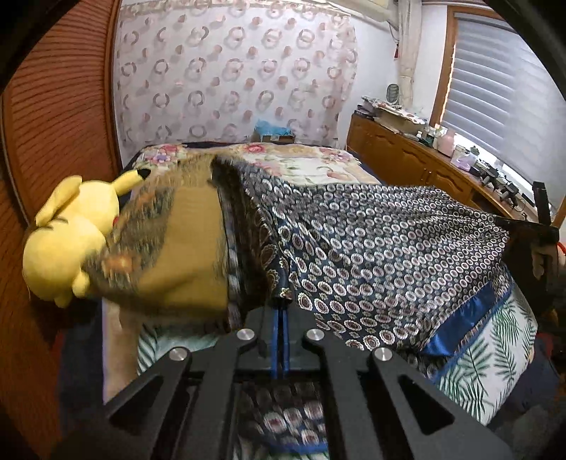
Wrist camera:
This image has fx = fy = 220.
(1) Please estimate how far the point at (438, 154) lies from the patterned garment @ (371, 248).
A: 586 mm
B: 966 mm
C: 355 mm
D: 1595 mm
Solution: D
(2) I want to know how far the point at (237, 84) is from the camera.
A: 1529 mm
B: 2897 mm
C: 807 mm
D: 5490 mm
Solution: A
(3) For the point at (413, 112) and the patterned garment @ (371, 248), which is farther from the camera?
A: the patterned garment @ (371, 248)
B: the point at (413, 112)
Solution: B
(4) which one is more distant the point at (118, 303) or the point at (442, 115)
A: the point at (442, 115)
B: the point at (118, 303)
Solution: A
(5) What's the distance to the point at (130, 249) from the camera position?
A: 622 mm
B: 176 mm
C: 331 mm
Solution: B
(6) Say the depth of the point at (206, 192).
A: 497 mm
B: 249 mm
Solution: B
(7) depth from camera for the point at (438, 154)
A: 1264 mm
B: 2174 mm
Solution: A
